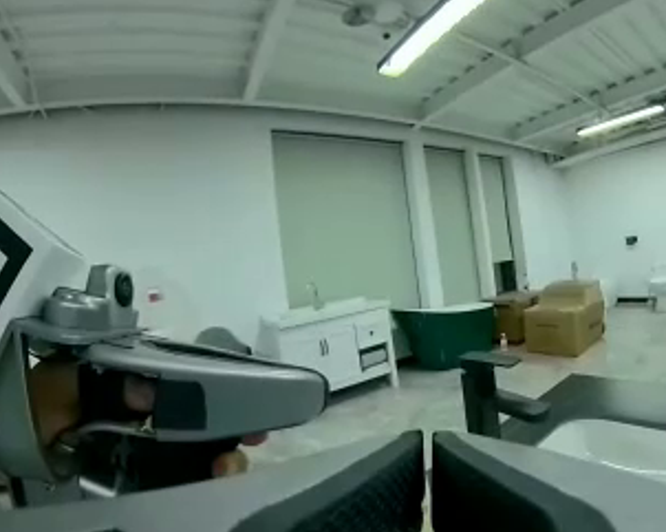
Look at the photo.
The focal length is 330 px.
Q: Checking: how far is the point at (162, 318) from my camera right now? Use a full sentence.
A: The range from the camera to the point at (162, 318) is 2.81 m.
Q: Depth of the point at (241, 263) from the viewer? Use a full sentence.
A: Looking through the camera, the point at (241, 263) is about 3.26 m away.
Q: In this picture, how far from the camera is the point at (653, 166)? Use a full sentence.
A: Measured from the camera, the point at (653, 166) is 3.39 m away.
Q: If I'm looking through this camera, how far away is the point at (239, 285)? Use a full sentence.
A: The point at (239, 285) lies at roughly 3.24 m from the camera.
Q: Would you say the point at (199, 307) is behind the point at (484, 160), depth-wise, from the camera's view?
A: no
